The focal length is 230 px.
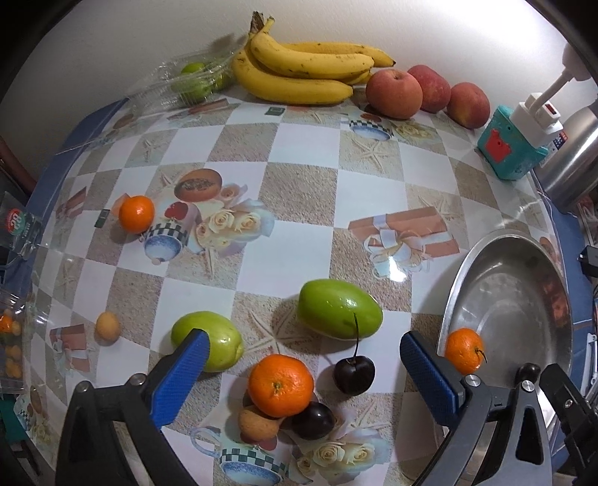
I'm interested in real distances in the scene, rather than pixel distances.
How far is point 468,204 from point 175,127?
358mm

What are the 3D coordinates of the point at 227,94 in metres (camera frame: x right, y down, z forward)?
(-0.109, -0.245, 0.255)

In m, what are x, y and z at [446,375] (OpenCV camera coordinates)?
(0.055, 0.043, 0.067)

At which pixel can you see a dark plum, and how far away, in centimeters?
(312, 421), 11.5 centimeters

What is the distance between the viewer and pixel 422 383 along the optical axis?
0.079 m

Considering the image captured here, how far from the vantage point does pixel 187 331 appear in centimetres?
11.9

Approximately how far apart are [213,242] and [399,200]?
0.533ft

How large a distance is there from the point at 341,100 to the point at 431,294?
237mm

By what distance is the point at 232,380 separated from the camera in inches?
5.50

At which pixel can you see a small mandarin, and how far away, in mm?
(136, 214), 155 mm

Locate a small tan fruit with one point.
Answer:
(108,326)

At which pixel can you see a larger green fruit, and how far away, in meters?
[339,309], 0.124 meters

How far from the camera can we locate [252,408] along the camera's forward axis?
0.392 ft

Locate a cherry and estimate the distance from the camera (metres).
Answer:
(353,374), 0.125 metres

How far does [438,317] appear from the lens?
154 mm

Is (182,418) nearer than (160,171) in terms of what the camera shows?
Yes

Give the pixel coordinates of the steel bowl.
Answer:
(464, 284)

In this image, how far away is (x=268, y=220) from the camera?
7.08 inches

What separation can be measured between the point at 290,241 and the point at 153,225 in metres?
0.132

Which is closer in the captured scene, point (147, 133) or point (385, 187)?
point (385, 187)

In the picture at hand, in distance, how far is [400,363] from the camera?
143mm

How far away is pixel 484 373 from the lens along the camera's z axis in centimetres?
13.5

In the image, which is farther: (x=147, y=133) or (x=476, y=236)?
(x=147, y=133)
